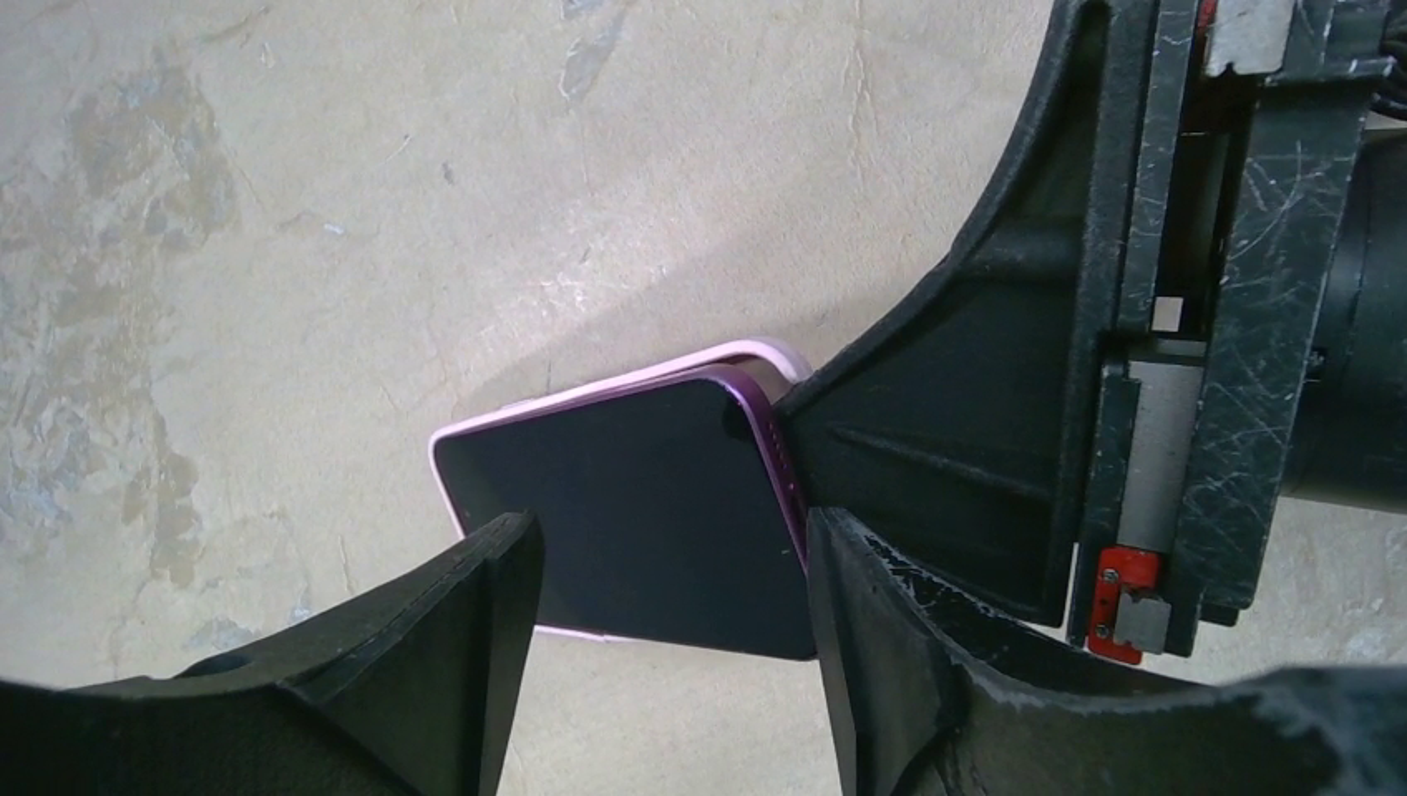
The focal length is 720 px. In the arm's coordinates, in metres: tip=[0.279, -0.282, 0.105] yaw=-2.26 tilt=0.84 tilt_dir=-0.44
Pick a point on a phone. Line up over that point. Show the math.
Phone: at (647, 468)
Spot straight below the gripper: (759, 474)
Error right in the image ≈ -0.013 m
Error up in the image ≈ 0.010 m
Image right, in the arm's axes = (cos(yaw), sin(yaw)) = (cos(-2.26), sin(-2.26)) = (-0.636, -0.772)
Image up, in the arm's axes = (-sin(yaw), cos(yaw)) = (0.772, -0.636)
Move = error right · image right + error up · image up = -0.013 · (-0.636, -0.772) + 0.010 · (0.772, -0.636) = (0.016, 0.004) m
Target = tip + move = (0.279, -0.282) + (0.016, 0.004) = (0.295, -0.278) m
Length of the move = √(0.016² + 0.004²) = 0.016 m
Lined up to begin with (within 0.02 m)? 0.016 < 0.02, so yes
